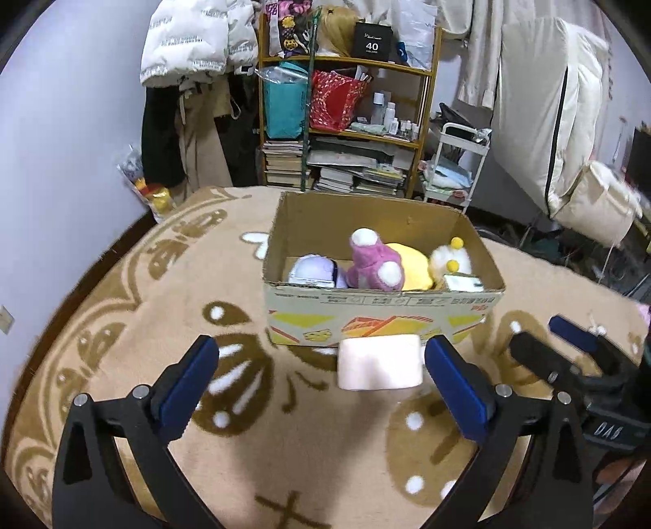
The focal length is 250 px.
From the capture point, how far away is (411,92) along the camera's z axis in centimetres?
93.2

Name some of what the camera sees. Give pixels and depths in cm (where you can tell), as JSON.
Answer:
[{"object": "white cart", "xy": [456, 163], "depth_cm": 95.9}, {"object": "pink plush", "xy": [372, 265], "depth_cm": 21.0}, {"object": "hanging white jacket", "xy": [191, 41]}, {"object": "yellow plush", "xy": [411, 265], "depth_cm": 30.4}, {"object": "crowded bookshelf", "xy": [354, 134], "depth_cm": 91.3}, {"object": "pale pink soft roll", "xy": [381, 362], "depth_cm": 21.0}]

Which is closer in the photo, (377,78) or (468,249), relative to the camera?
(468,249)

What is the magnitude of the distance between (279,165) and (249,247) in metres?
0.770

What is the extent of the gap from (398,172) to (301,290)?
100.8cm

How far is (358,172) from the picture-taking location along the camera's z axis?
1047mm

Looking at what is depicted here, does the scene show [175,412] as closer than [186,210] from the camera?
Yes

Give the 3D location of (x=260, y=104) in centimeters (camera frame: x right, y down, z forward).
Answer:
(-25.1, -65.4, 84.7)

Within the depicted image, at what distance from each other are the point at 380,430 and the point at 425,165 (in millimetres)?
950

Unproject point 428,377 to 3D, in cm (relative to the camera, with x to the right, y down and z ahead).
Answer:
(12.4, 13.0, 25.3)

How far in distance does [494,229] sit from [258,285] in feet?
4.791

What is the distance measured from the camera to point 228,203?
0.493 meters

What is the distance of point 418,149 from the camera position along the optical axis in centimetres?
89.4

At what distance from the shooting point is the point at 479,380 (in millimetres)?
70

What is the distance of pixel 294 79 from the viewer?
0.747 meters

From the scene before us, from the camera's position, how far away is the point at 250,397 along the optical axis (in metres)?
0.228

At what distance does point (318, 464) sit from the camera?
18.3 cm

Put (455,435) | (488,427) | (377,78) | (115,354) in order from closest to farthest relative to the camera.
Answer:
(488,427) < (455,435) < (115,354) < (377,78)
